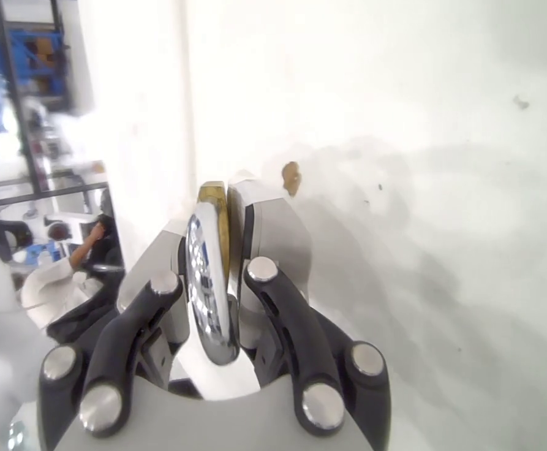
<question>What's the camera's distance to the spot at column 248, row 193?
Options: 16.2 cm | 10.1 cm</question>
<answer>10.1 cm</answer>
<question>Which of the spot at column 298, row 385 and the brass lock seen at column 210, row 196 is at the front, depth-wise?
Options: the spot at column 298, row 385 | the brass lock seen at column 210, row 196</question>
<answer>the spot at column 298, row 385</answer>
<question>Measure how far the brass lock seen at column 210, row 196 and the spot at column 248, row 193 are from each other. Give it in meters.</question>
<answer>0.014 m</answer>
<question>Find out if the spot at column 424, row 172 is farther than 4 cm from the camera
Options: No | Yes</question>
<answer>Yes</answer>
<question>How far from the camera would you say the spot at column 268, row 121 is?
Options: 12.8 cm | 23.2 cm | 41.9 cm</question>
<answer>12.8 cm</answer>
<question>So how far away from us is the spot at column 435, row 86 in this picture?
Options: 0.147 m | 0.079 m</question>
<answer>0.079 m</answer>
